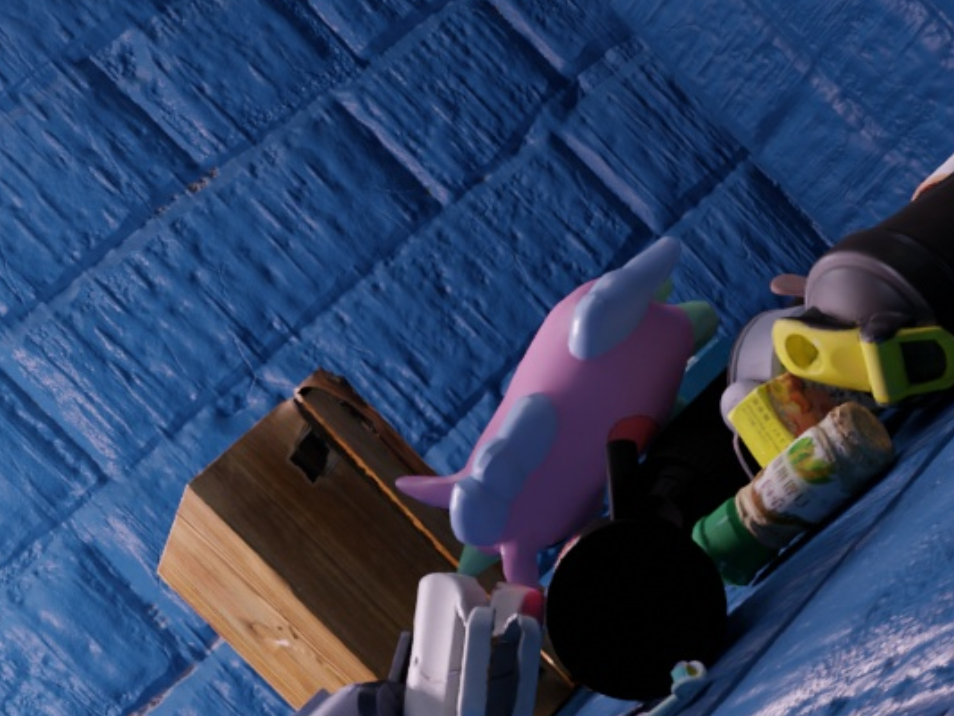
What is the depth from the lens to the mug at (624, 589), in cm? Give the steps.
Edge pixels: (629, 444), (629, 701)
True size across the line of sight ≈ 12.2 cm
Size in the image = 701 − 444 = 257 px
Focal length ≈ 1640 px
Distance = focal length × true size / size in the image = 1640 × 12.2 / 257 = 77.9 cm
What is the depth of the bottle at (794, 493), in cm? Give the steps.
Edge pixels: (712, 560), (881, 423)
True size across the line of sight ≈ 10.9 cm
Size in the image = √((881 − 712)² + (560 − 423)²) = 218 px
Distance = focal length × true size / size in the image = 1640 × 10.9 / 218 = 82.0 cm
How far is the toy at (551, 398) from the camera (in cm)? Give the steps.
Edge pixels: (678, 240), (435, 508)
True size across the line of sight ≈ 21.6 cm
Size in the image = √((678 − 435)² + (508 − 240)²) = 362 px
Distance = focal length × true size / size in the image = 1640 × 21.6 / 362 = 97.9 cm
